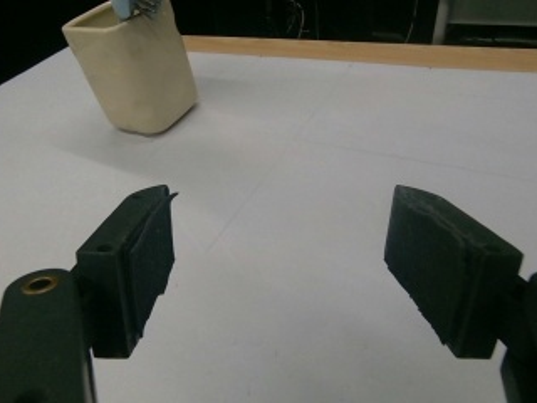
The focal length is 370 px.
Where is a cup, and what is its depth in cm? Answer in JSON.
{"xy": [131, 76], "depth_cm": 31.6}
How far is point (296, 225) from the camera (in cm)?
24.8
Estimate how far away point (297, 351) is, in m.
0.187
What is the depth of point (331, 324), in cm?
19.4
